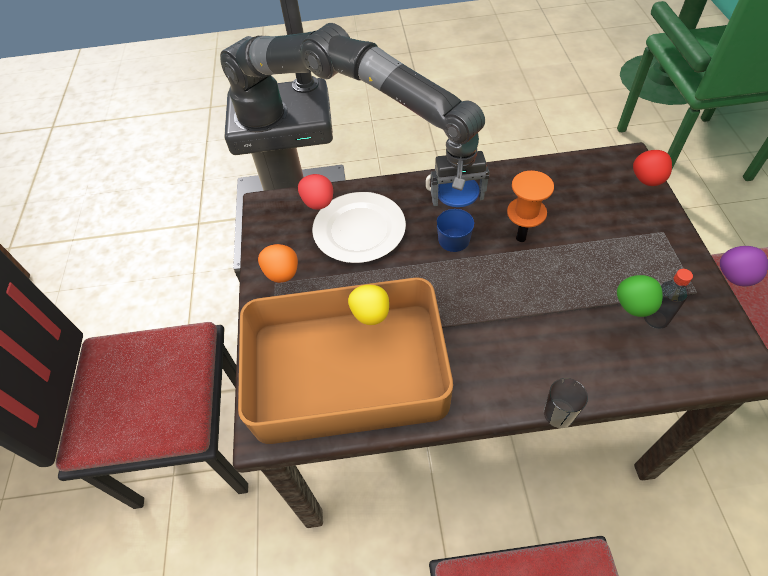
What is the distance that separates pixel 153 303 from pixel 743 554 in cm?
233.8

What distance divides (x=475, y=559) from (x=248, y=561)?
839 mm

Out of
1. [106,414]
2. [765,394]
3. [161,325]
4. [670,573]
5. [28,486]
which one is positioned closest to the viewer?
[765,394]

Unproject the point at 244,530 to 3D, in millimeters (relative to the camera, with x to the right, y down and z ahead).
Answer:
(-462, 803, 1827)

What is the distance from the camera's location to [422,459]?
192.8 cm

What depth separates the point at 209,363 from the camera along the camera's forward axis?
1646mm

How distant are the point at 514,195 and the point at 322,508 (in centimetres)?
119.3

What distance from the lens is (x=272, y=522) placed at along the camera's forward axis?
1836mm

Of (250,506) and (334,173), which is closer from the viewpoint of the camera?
(250,506)

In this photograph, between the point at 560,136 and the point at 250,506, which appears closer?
the point at 250,506

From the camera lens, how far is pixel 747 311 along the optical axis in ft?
5.36

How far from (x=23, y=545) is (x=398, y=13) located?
11.337ft

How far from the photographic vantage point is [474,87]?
122.89 inches

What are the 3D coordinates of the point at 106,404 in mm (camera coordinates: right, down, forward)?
(-795, 334, 1581)

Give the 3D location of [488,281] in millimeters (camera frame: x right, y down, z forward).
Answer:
(266, -17, 1406)

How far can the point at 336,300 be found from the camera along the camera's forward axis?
50.83 inches

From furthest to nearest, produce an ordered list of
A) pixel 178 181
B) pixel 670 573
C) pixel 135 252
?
1. pixel 178 181
2. pixel 135 252
3. pixel 670 573

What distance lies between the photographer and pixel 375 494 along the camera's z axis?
1.87m

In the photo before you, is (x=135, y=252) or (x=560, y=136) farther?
(x=560, y=136)

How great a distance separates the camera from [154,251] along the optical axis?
255.5 centimetres

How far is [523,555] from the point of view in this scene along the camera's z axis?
4.250ft

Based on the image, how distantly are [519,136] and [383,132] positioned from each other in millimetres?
712

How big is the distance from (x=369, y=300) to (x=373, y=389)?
0.714ft
